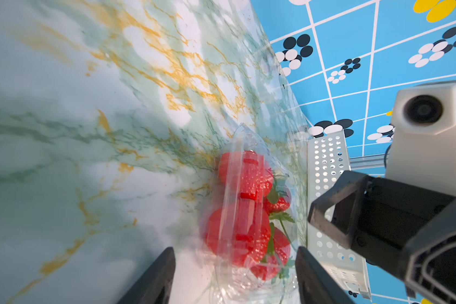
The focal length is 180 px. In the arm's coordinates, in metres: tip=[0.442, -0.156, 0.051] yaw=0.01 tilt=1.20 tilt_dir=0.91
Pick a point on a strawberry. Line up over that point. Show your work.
Strawberry: at (251, 230)
Going straight down, the gripper lands at: (185, 252)
Error right in the image ~ 0.028 m
Error up in the image ~ 0.012 m
Image right, in the arm's axes = (cos(yaw), sin(yaw)) = (cos(0.01), sin(0.01)) = (1.000, 0.010)
Image up, in the arm's axes = (-sin(yaw), cos(yaw)) = (-0.010, 1.000)
Move = error right * image right + error up * image up = 0.028 * (1.000, 0.010) + 0.012 * (-0.010, 1.000) = (0.028, 0.012) m
New position = tip + move = (0.442, -0.156) + (0.028, 0.012) = (0.470, -0.144) m
Length of the move = sqrt(0.028**2 + 0.012**2) = 0.030 m
Lined up already (within 0.02 m)? 0.030 >= 0.02, so no
